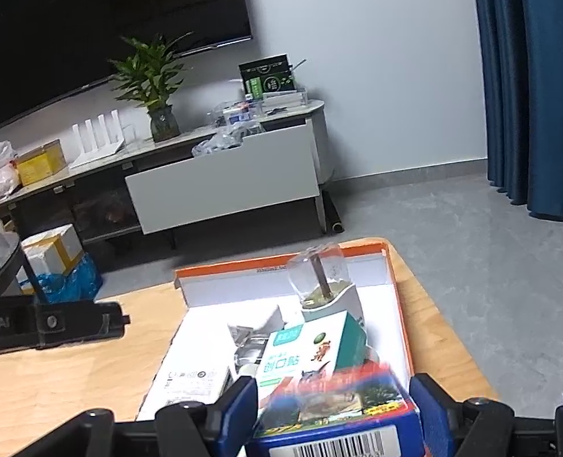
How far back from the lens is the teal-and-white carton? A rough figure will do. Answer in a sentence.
The distance from the camera to the teal-and-white carton is 11 inches.
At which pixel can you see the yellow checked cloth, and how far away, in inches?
There isn't a yellow checked cloth in this view.
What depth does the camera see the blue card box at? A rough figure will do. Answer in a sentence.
Measured from the camera, the blue card box is 4 inches away.
